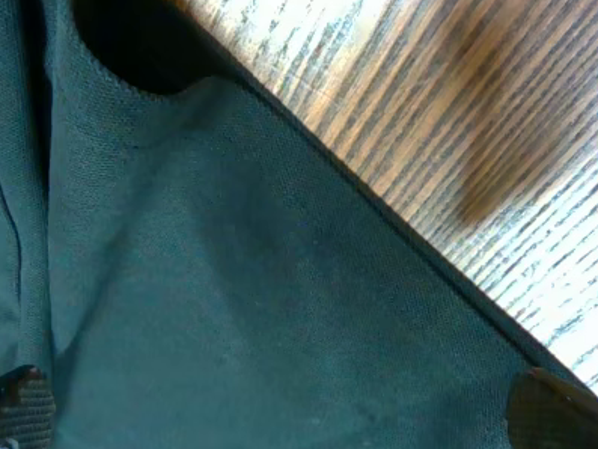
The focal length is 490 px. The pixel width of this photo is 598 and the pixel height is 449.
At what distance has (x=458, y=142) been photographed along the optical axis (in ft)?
0.373

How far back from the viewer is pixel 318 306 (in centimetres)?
14.6

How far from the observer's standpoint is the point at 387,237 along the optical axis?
12.9 centimetres

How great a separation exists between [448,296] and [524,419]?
0.043 m

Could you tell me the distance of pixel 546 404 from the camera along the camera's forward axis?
85 mm

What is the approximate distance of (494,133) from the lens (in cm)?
11.1

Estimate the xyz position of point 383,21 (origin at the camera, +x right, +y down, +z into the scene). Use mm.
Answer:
(18, -44, 105)

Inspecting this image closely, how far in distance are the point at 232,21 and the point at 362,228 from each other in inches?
2.39

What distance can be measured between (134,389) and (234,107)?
127 mm

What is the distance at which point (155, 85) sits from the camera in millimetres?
125

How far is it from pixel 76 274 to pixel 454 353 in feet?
0.399

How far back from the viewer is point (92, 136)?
0.128 meters

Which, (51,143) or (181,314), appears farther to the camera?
(181,314)

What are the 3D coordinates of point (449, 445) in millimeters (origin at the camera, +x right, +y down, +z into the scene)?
(47, 69, 156)

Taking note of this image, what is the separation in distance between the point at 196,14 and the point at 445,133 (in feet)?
0.214

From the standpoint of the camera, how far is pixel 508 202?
11.7cm

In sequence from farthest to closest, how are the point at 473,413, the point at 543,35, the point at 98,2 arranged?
the point at 473,413, the point at 98,2, the point at 543,35

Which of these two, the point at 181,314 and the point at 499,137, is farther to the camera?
the point at 181,314

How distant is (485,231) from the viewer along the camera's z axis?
122mm

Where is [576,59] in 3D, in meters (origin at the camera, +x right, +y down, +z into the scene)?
(0.056, -0.033, 0.100)

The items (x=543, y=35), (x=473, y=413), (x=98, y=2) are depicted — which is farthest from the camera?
(x=473, y=413)

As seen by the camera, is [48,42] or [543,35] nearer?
[543,35]
